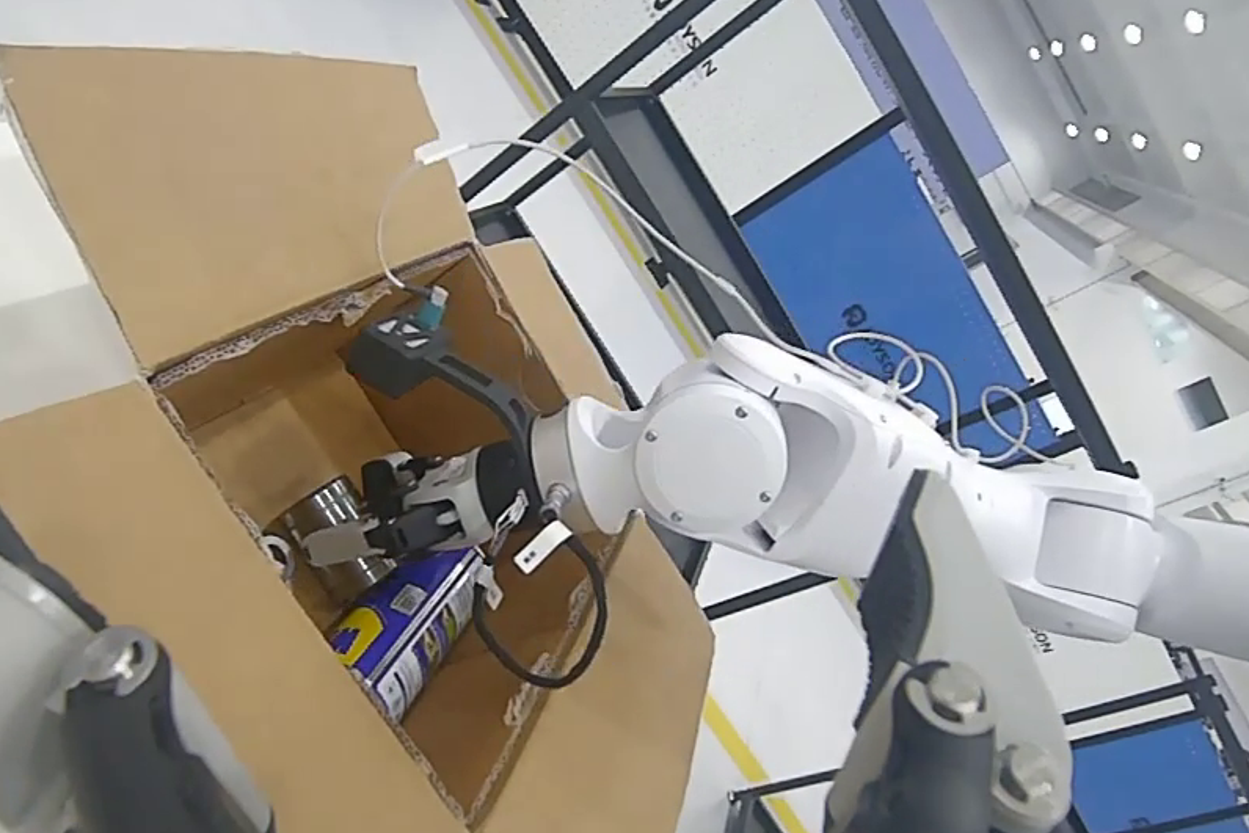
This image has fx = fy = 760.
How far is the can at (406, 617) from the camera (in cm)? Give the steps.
Real size ≈ 6.2 cm
Endpoints: (369, 592), (450, 647)
Size in pixels = √((450 − 369)² + (647 − 592)²) = 98 px
Depth = focal length × real size / size in pixels = 760 × 6.2 / 98 = 48.1 cm
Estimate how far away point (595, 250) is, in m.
2.938
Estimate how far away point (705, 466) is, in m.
0.364
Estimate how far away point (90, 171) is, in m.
0.271
